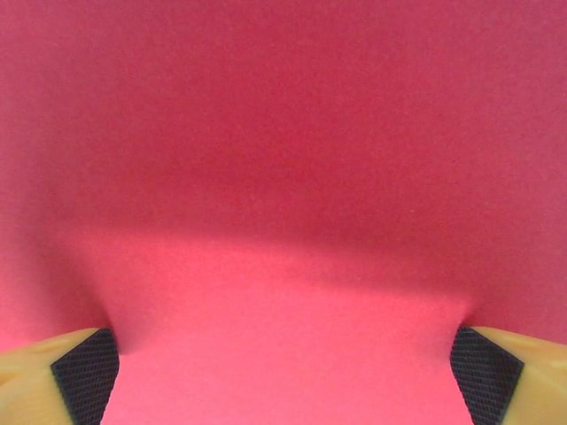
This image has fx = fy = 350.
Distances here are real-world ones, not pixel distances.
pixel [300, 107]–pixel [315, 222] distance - 1 in.
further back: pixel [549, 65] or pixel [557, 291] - Pixel [557, 291].
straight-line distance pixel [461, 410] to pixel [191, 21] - 5 in.
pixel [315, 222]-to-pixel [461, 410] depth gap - 1 in.
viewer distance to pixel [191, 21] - 2 in.
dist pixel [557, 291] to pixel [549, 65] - 2 in.
